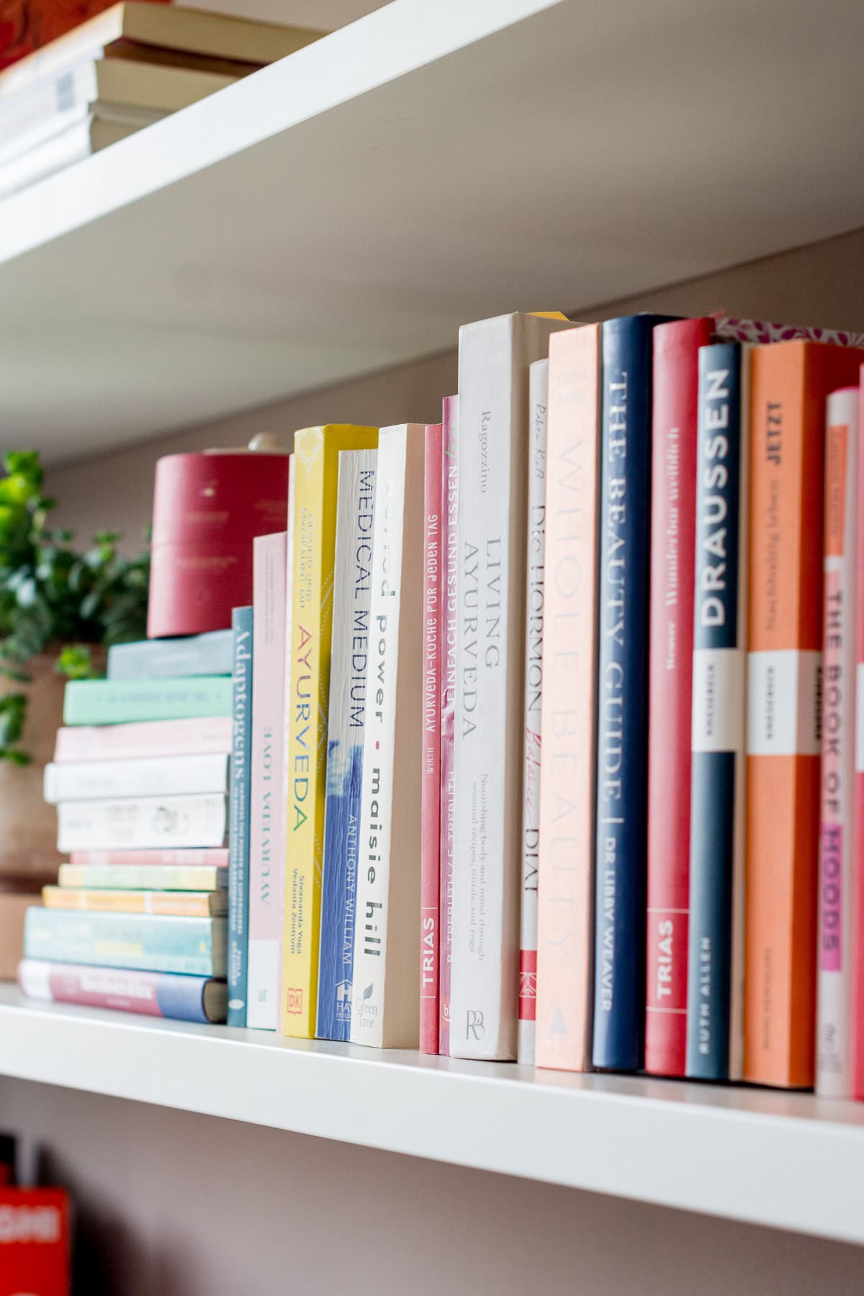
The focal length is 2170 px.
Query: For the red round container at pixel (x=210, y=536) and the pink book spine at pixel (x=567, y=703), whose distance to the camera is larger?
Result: the red round container
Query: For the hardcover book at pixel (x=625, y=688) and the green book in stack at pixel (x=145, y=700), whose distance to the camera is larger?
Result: the green book in stack
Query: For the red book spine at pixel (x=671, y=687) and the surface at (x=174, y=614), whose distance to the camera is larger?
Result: the surface at (x=174, y=614)
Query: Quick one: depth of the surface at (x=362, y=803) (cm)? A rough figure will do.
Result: 78 centimeters
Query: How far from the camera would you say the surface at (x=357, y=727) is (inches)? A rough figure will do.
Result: 31 inches
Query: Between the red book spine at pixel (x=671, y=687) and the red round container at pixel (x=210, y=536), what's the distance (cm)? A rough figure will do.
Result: 34 centimeters
